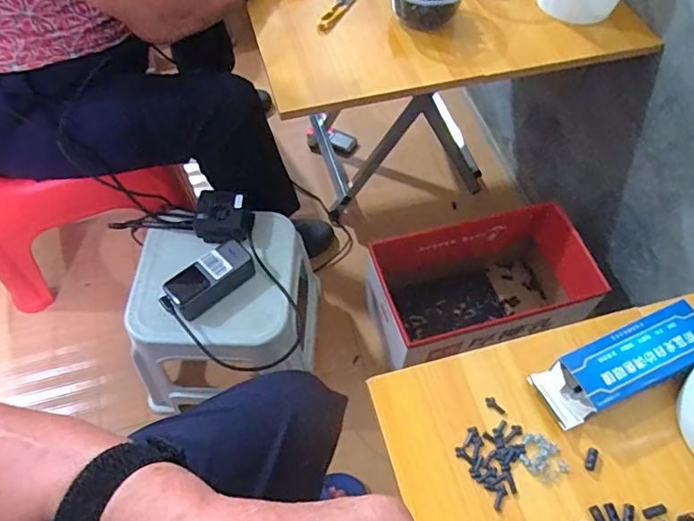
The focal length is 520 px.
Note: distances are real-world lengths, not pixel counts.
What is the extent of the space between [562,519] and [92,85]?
842 mm

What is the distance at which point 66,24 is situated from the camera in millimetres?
770

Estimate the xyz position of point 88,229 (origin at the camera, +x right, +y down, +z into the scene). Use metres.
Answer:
(-0.594, -0.072, 1.213)

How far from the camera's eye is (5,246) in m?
1.036

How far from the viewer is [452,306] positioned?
1.101 metres

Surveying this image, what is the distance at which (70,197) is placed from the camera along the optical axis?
0.942m

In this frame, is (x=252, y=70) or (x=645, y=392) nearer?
(x=645, y=392)

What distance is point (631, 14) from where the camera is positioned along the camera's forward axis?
826 mm

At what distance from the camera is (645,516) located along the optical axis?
0.432 meters

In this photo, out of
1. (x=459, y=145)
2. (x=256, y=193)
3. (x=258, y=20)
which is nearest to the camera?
(x=258, y=20)

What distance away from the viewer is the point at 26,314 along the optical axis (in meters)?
1.124

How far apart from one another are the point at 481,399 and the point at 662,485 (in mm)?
165

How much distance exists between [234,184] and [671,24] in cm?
74.7

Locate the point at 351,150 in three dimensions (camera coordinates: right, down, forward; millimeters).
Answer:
(13, -289, 1375)

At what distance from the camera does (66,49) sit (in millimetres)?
786

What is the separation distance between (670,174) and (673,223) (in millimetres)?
81

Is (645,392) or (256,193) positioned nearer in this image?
(645,392)

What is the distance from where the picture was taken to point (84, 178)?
2.978 feet

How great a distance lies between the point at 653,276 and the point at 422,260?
40.5 centimetres

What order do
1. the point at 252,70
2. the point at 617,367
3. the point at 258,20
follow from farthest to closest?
the point at 252,70 > the point at 258,20 > the point at 617,367

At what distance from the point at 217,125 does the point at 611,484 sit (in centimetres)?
75.1

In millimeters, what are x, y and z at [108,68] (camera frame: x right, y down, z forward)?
(-375, -301, 828)

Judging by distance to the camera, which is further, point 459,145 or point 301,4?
point 459,145
